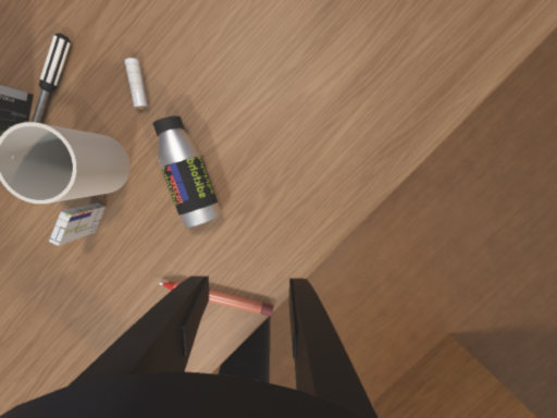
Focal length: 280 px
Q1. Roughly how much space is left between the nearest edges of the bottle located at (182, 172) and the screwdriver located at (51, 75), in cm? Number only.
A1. 12.0

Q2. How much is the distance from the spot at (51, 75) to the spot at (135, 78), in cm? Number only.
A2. 9.0

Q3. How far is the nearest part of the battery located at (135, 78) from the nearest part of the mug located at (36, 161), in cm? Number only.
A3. 4.4

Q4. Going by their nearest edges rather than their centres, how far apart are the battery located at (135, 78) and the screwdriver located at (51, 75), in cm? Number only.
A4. 6.1

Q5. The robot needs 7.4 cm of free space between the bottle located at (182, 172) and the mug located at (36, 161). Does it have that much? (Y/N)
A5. N.

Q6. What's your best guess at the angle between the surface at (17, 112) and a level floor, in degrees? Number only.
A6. 90

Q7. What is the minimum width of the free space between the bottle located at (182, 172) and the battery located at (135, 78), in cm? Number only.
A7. 2.6

